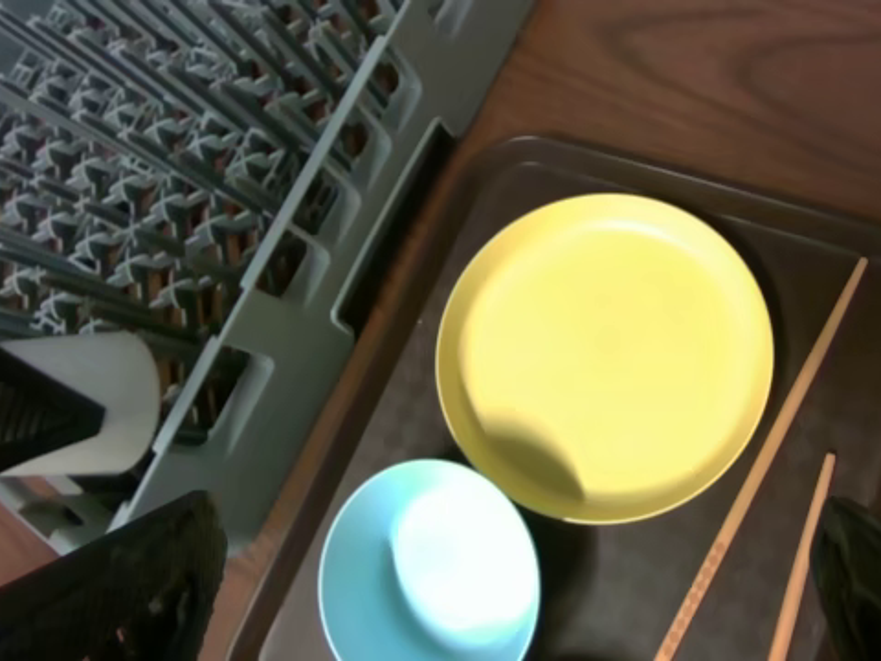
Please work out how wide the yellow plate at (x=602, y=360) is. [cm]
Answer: 19 centimetres
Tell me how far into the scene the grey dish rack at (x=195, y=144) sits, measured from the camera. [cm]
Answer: 46 centimetres
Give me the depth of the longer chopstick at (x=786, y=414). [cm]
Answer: 31 centimetres
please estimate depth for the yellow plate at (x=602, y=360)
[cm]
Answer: 34 centimetres
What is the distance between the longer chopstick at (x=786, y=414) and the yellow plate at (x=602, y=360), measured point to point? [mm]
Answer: 100 millimetres
